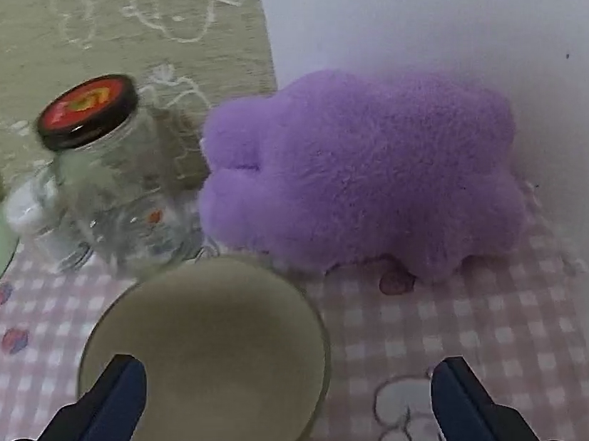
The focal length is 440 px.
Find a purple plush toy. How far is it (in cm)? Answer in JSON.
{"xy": [345, 167], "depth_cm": 25.7}
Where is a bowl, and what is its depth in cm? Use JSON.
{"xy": [229, 344], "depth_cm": 23.5}
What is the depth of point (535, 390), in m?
0.225
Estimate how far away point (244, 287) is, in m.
0.230
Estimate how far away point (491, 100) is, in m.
0.265
